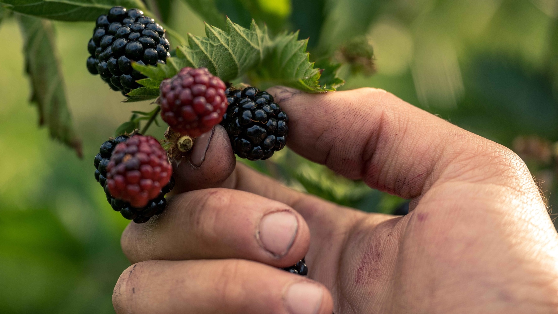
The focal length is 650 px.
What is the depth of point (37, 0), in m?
0.19
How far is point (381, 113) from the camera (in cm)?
20.8
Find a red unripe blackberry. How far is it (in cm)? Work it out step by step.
Position in the image: (138, 170)
Opposite edges: (127, 201), (149, 136)
Apparent span = sqrt((149 - 127)^2 + (201 - 136)^2) = 69 px
Actual span ≈ 1.7 cm
Distance = focal length * actual span / apparent span = 650 * 1.7 / 69 = 16.0 cm
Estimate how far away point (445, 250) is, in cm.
18.7
